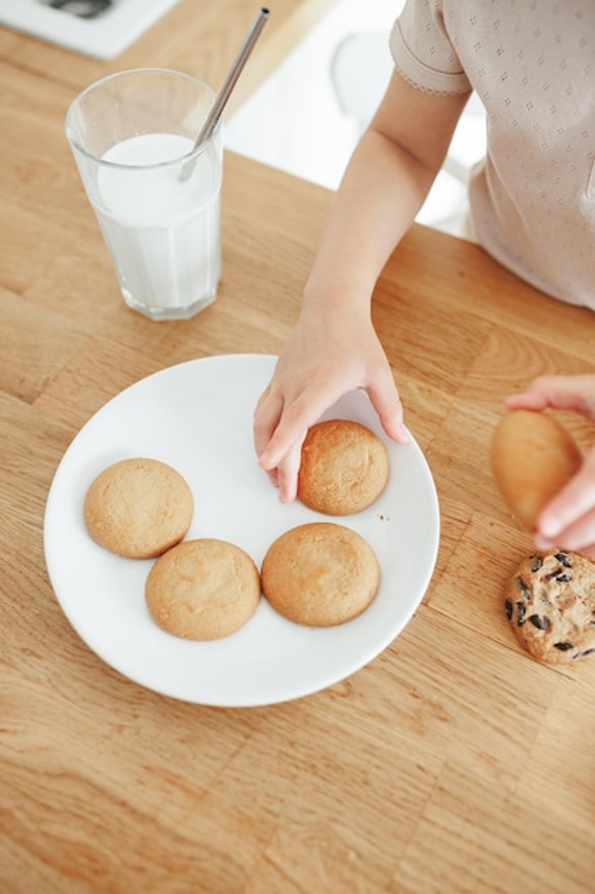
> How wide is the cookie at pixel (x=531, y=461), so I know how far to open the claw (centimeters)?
5.6 centimeters
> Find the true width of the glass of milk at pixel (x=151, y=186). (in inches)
2.9 inches
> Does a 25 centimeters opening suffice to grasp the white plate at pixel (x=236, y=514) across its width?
Yes
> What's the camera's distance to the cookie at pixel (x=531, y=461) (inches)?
21.8 inches
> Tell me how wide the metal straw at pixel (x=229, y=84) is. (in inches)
0.2 inches
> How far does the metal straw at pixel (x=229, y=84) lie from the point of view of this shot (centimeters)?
61.6 centimeters
